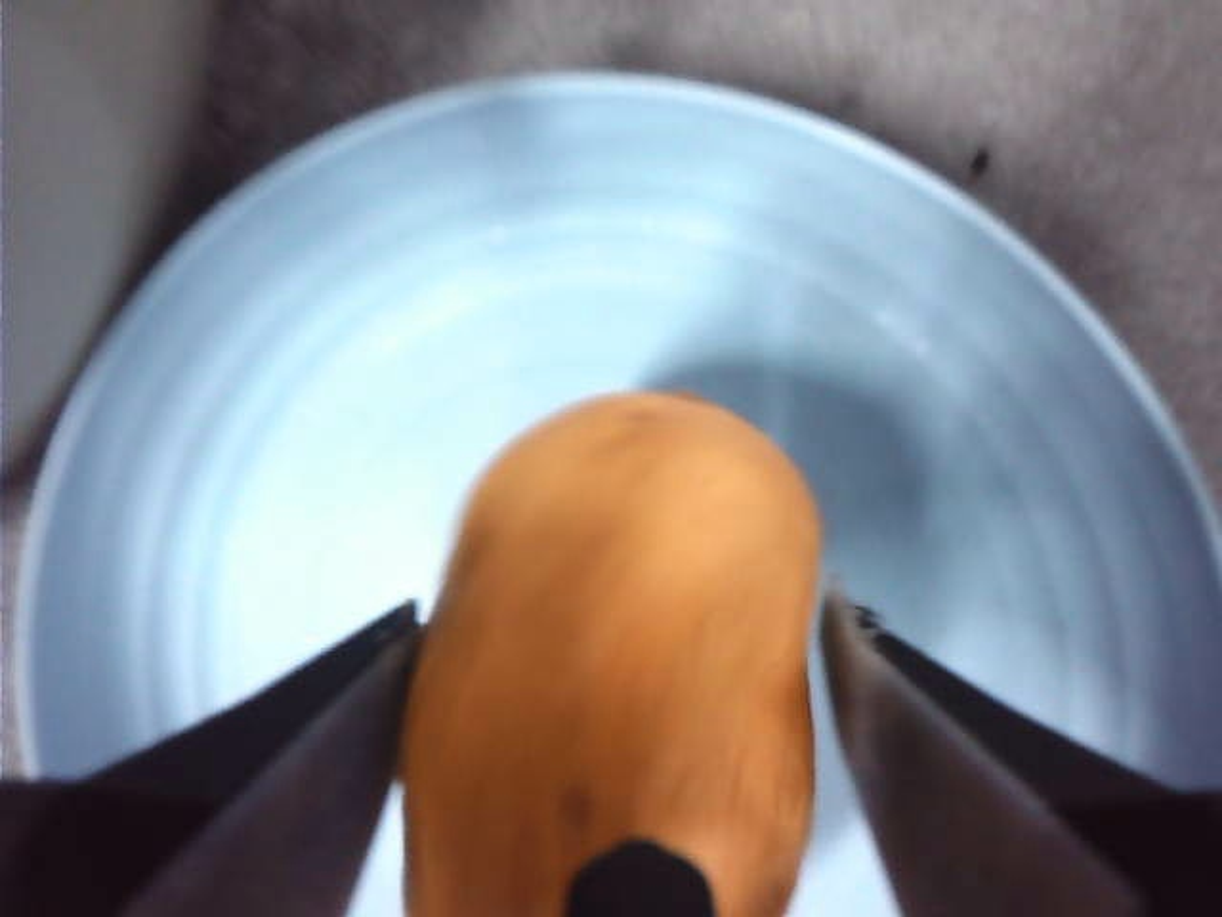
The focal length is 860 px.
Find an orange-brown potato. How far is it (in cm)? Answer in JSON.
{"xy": [608, 692], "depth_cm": 9.6}
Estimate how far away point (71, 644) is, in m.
0.160
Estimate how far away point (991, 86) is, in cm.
14.3
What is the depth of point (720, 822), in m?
0.092
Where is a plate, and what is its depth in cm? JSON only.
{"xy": [478, 258], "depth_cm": 15.2}
